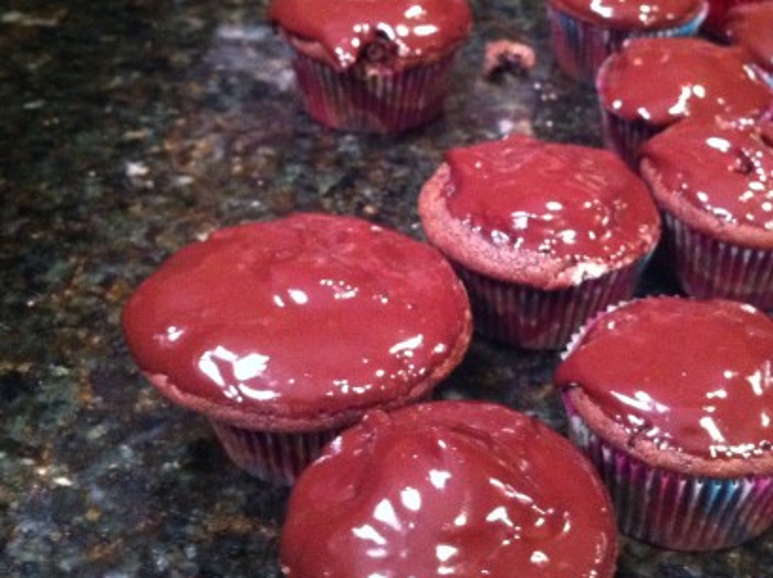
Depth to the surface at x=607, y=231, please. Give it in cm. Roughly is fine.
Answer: approximately 56 centimeters
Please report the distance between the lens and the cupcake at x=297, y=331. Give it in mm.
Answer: approximately 501 millimeters
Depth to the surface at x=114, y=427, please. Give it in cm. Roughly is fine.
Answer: approximately 53 centimeters
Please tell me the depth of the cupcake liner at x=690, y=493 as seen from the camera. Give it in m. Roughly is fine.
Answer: approximately 0.50 meters
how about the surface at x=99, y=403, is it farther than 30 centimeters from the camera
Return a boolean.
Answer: true
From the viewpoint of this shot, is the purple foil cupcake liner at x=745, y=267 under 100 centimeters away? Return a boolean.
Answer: true
